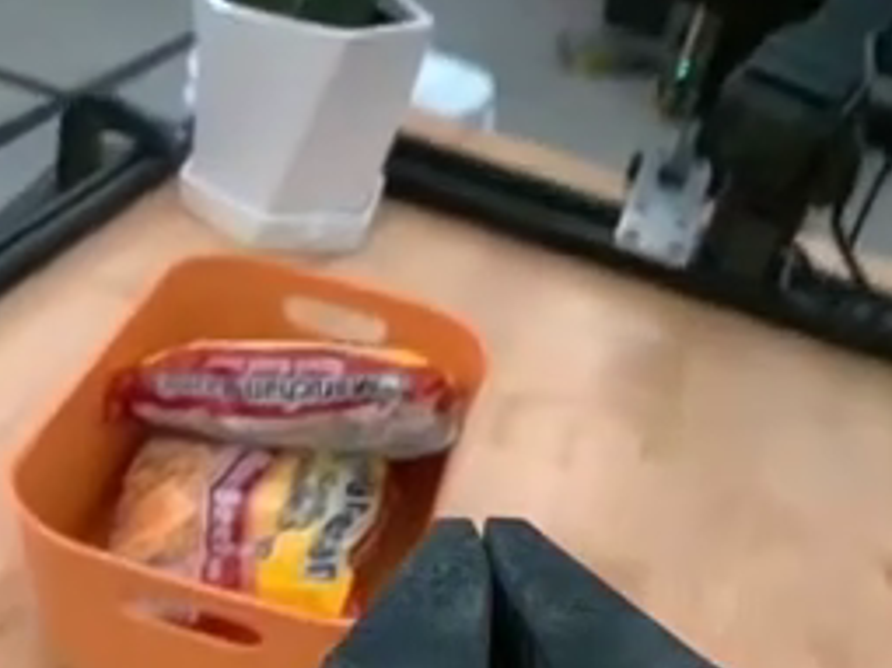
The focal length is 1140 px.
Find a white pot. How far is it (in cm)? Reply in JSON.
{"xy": [299, 82], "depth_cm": 61.8}
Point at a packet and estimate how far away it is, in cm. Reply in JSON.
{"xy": [253, 519], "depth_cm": 41.4}
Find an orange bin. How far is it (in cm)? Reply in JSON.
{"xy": [222, 666], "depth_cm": 36.3}
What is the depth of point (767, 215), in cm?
72.0
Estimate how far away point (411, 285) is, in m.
0.69
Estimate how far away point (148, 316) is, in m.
0.47
